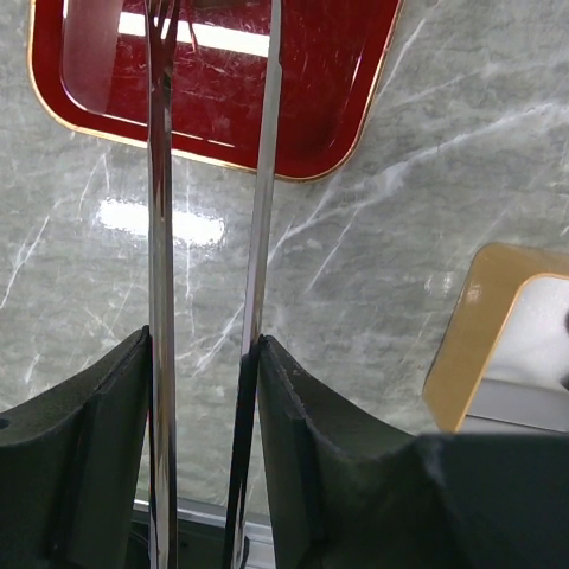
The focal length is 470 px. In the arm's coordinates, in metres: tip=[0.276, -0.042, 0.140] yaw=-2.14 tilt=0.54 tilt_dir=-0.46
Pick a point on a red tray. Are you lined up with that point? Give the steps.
Red tray: at (334, 38)
Going straight down, the gripper lands at: (230, 241)
Offset right in the picture ≈ 0.049 m
Offset up in the picture ≈ 0.106 m
Picture right, in the arm's axes = (cos(yaw), sin(yaw)) = (cos(-2.14), sin(-2.14)) = (-0.539, -0.842)
Picture up, in the arm's axes = (-sin(yaw), cos(yaw)) = (0.842, -0.539)
Move = offset right × picture right + offset up × picture up = 0.049 × (-0.539, -0.842) + 0.106 × (0.842, -0.539) = (0.063, -0.098) m
Target = tip + move = (0.276, -0.042) + (0.063, -0.098) = (0.339, -0.140) m
Distance to move = √(0.063² + (-0.098)²) = 0.117 m
Lined up (within 0.02 m)? 0.117 ≥ 0.02, so no
